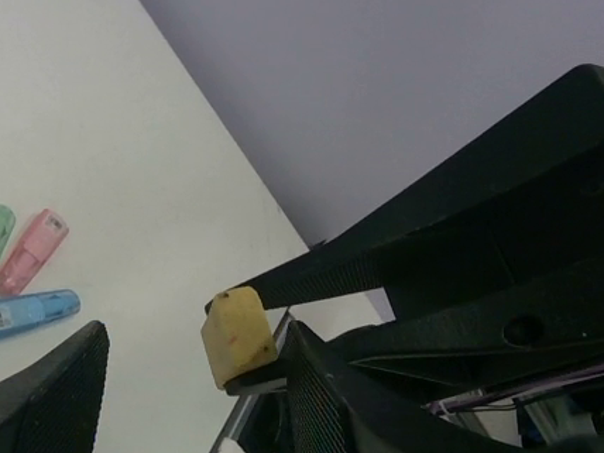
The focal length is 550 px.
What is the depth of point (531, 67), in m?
0.606
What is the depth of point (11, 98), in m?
0.469
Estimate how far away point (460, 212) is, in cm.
14.8
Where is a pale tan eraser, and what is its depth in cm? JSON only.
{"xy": [237, 339], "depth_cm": 15.5}
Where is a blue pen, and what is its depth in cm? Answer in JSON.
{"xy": [3, 318], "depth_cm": 36.7}
